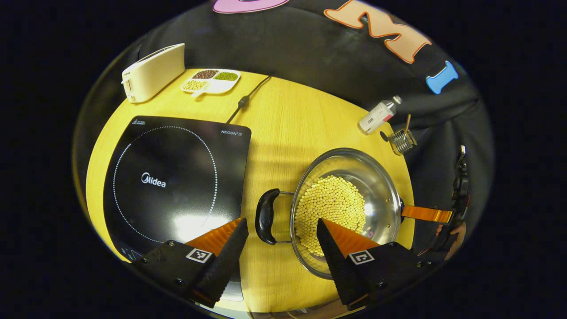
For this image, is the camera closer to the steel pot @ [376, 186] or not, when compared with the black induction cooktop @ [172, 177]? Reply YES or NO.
NO.
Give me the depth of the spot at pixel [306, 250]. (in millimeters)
212 millimeters.
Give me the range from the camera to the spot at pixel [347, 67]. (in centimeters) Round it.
35 centimeters.
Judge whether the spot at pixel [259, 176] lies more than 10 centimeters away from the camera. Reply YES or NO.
YES.
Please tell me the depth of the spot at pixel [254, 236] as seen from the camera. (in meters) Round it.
0.22 meters.
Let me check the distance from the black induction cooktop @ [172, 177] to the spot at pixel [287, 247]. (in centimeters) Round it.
24 centimeters.
